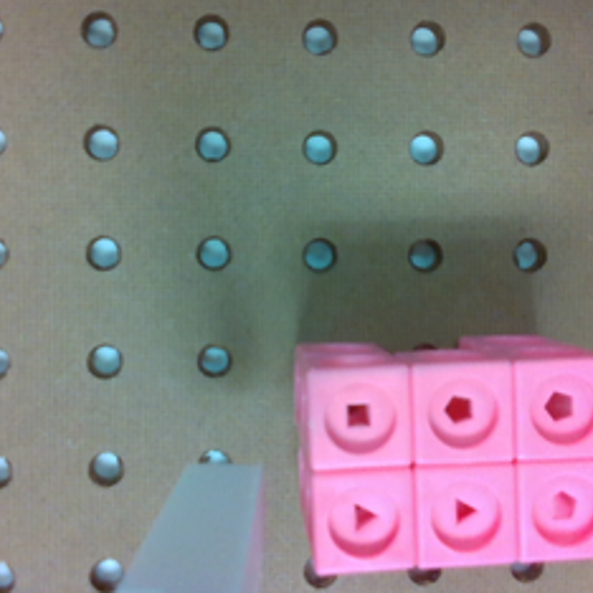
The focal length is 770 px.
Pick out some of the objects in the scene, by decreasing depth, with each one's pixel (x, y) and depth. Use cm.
pink plastic block: [462, 399], 15.3 cm
pink plastic block: [356, 411], 15.2 cm
pink plastic block: [467, 515], 15.2 cm
pink plastic block: [356, 520], 15.0 cm

